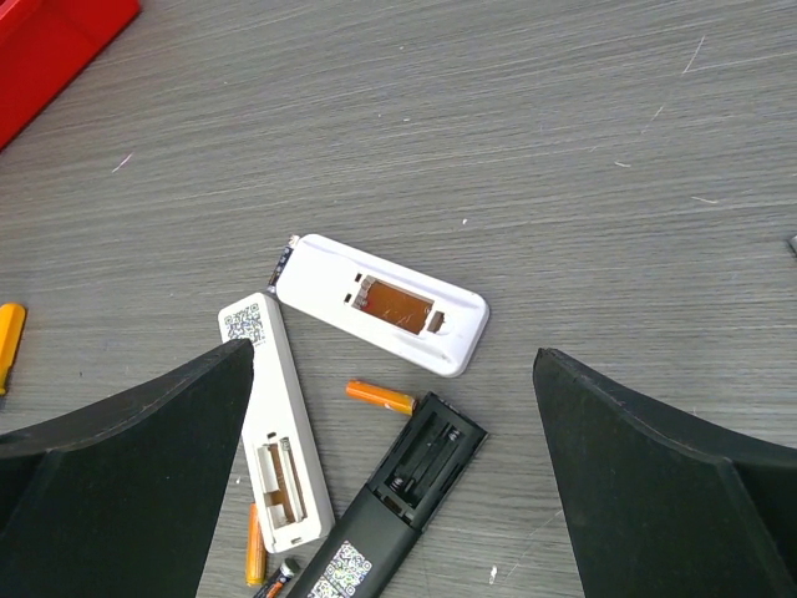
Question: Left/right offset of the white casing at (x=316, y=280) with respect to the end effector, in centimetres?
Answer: For the white casing at (x=316, y=280): 4.9 centimetres to the left.

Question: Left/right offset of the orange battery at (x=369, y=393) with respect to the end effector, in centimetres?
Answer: For the orange battery at (x=369, y=393): 1.5 centimetres to the left.

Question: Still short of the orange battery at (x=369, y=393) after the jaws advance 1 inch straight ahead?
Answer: Yep.

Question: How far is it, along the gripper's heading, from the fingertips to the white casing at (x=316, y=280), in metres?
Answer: 0.117 metres more.

